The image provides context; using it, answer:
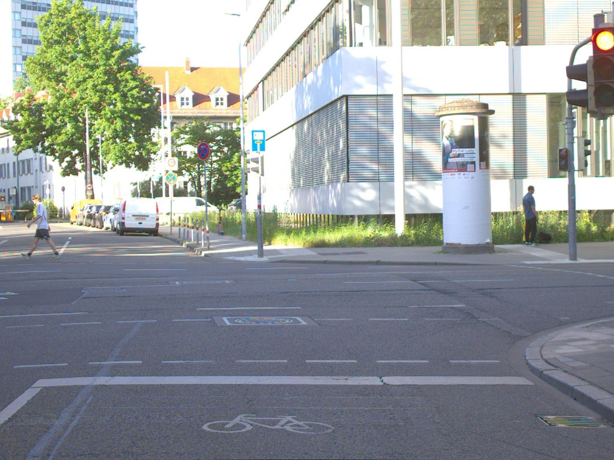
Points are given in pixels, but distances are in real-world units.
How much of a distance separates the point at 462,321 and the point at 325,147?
3948 centimetres

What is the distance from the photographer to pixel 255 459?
7.95 m

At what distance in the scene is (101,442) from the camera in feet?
28.1

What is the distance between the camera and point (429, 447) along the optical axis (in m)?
8.57

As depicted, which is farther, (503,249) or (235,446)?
(503,249)

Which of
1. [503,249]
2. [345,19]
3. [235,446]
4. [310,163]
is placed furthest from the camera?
[310,163]

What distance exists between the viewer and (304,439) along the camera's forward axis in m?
8.70

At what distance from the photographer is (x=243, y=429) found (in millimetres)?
9091

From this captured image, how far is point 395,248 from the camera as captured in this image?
38.8 m

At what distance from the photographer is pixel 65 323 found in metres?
17.0

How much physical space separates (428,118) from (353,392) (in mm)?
36917

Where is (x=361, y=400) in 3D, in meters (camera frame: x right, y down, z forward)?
(0.43, 1.35, 10.48)

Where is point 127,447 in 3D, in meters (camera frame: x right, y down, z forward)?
(-1.14, 1.37, 8.33)

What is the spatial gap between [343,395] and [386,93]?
121ft

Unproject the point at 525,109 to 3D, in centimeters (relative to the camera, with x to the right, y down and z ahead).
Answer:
(794, -436, 4769)

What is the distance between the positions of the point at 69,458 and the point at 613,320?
10537 mm

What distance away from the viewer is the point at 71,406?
10.1m

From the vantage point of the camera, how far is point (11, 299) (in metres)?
21.5

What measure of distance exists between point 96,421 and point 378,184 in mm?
37975

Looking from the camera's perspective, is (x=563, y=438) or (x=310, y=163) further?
(x=310, y=163)

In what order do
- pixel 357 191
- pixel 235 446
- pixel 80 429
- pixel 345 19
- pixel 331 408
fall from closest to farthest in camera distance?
pixel 235 446 < pixel 80 429 < pixel 331 408 < pixel 357 191 < pixel 345 19

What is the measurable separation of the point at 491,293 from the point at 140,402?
474 inches

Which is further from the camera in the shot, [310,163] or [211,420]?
[310,163]
